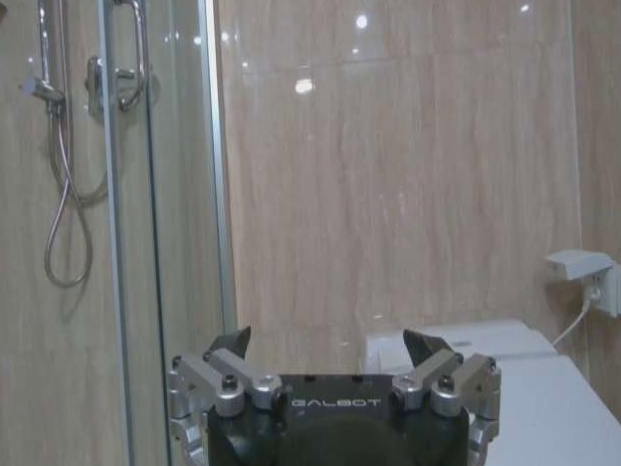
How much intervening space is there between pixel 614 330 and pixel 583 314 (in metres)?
0.074

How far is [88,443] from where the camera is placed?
0.908m

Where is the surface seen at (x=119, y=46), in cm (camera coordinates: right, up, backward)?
(-33.6, 24.5, -56.5)

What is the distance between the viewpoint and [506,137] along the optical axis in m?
0.931

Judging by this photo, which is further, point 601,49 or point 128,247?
point 601,49

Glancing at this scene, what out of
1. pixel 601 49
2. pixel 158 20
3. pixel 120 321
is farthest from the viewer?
pixel 601 49

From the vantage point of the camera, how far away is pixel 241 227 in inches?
36.19

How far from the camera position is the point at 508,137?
0.930 metres

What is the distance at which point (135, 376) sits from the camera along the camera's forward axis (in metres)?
0.472

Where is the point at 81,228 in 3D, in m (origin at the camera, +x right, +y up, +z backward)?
(-0.675, 0.010, -0.944)

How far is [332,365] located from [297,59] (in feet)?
2.203

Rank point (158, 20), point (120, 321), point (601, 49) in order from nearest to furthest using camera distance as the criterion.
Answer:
point (120, 321), point (158, 20), point (601, 49)

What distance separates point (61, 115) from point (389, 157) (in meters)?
0.955

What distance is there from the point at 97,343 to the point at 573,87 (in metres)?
1.493

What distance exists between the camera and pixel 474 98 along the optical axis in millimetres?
940

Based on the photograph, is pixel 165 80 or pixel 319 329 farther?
pixel 319 329

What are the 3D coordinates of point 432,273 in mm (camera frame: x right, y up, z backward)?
(342, -86, -908)

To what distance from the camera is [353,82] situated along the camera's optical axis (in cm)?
94.8

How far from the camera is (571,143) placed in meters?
0.918

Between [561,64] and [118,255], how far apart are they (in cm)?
118.1

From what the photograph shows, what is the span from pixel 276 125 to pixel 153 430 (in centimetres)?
65.6

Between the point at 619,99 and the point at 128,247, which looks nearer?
the point at 128,247

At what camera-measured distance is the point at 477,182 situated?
3.037ft
